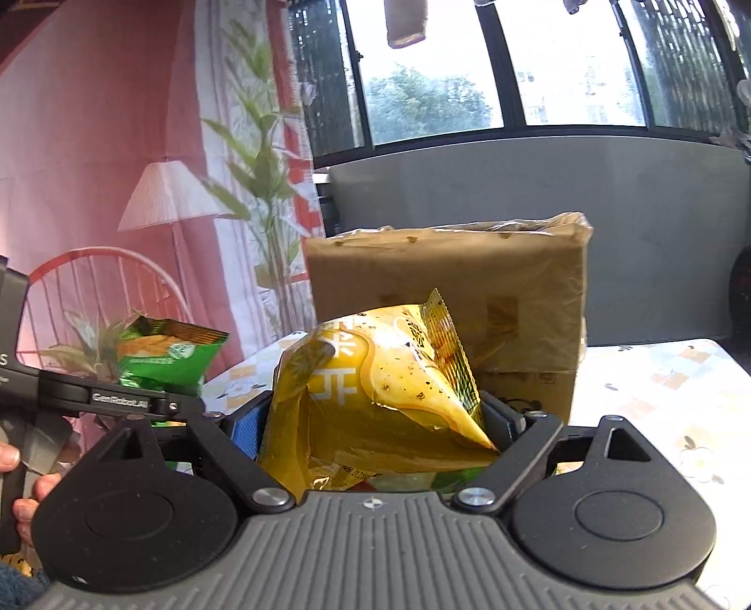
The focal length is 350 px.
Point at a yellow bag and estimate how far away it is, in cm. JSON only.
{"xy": [376, 392], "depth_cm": 10.2}
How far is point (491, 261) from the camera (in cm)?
28.1
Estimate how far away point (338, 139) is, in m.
1.733
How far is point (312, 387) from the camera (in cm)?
10.5
